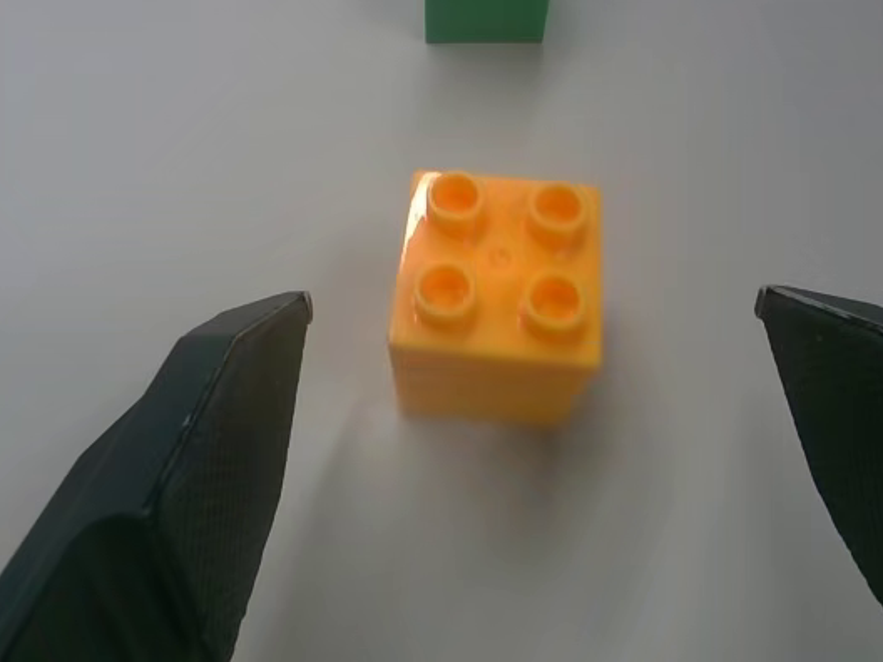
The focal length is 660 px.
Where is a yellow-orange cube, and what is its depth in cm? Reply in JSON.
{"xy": [494, 326], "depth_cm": 9.2}
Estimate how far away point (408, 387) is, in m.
0.10
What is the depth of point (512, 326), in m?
0.09
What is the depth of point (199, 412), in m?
0.06
